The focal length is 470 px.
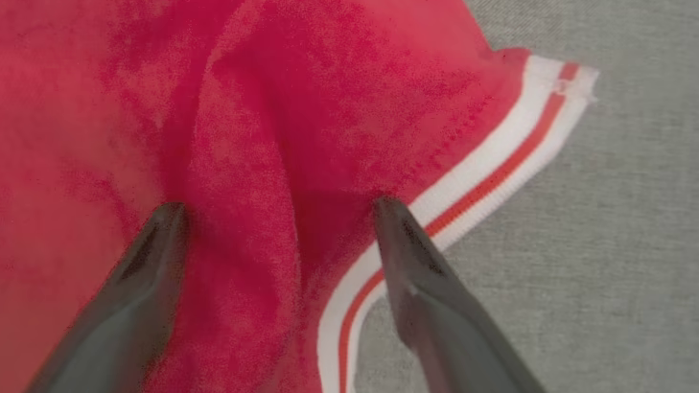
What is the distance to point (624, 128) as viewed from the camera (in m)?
0.172

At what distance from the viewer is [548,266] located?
16.5 centimetres

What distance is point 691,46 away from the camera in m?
0.179

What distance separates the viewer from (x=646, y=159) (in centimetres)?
17.3

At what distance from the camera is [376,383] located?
0.157m

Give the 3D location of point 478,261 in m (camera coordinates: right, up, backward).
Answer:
(0.040, -0.020, -0.161)

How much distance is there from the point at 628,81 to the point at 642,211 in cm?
4.5

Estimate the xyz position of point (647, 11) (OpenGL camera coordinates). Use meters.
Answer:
(0.108, 0.067, -0.176)

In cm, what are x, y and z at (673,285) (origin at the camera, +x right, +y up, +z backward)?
(10.8, -2.9, -17.5)

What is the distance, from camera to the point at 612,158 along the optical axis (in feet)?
0.559

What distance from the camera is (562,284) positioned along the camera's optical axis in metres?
0.166

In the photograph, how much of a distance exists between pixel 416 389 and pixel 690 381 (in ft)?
0.313

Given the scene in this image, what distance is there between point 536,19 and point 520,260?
82 millimetres

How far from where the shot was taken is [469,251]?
0.160 meters

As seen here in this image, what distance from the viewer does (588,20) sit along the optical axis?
0.171 metres
